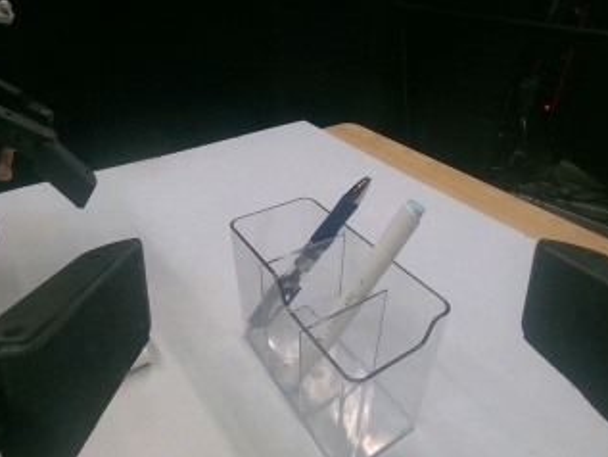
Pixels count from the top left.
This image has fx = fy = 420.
Query: Looking at this photo, what's the depth of point [104, 89]? Use a full sentence.
Result: Point [104, 89] is at a depth of 87.8 cm.
Query: Point [181, 183] — depth? Use a full sentence.
Result: The z-distance from the camera to point [181, 183] is 51.1 cm.
Query: Point [430, 275] — depth? Use a full sentence.
Result: Point [430, 275] appears at a camera distance of 37.1 cm.
Query: How far away from the viewer does point [505, 116] sit? Use a full sentence.
Result: From the lens, point [505, 116] is about 174.3 cm away.
Query: How far does the camera sit from point [388, 125]? Use a full sentence.
Result: The z-distance from the camera to point [388, 125] is 159.4 cm.
